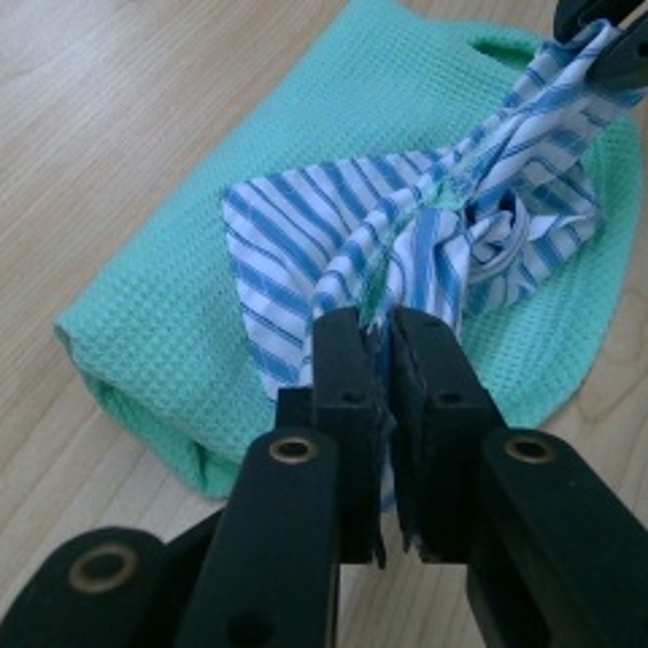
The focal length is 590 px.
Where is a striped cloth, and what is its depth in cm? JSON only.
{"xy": [430, 230], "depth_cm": 13.2}
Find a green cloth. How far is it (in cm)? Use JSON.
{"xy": [403, 76], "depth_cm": 19.2}
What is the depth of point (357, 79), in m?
0.190
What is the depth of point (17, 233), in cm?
18.5
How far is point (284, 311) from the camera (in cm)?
13.8
